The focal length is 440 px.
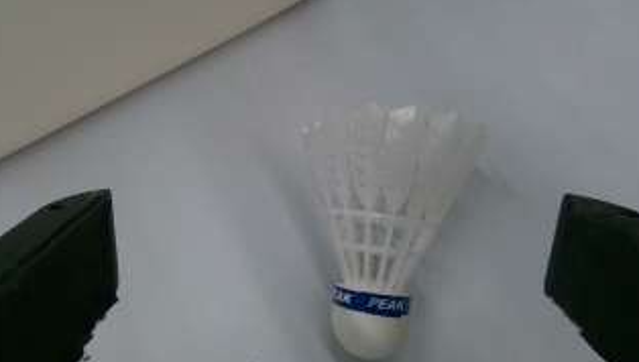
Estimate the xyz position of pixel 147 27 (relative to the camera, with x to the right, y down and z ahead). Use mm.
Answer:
(-68, -61, 168)

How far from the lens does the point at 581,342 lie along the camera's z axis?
0.537 feet

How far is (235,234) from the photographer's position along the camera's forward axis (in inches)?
7.04

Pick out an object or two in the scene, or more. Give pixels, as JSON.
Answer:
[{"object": "blue band", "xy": [373, 302]}]

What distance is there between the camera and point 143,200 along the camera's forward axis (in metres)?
0.185

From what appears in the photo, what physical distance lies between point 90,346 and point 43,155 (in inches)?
3.55

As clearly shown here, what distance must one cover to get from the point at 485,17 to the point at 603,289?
172 millimetres

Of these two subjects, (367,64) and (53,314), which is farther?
(367,64)

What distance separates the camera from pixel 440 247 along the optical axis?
177 mm

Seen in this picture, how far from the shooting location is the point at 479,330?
0.541 ft

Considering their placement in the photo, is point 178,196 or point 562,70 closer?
point 178,196

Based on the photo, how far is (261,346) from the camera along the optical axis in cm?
16.3

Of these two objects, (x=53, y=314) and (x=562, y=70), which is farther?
(x=562, y=70)

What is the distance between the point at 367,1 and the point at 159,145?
12.5 cm

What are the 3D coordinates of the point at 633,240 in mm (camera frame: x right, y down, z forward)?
(51, 10, 76)

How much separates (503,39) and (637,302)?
0.167 m

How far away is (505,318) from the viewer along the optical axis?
167mm

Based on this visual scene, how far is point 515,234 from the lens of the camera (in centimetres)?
17.9
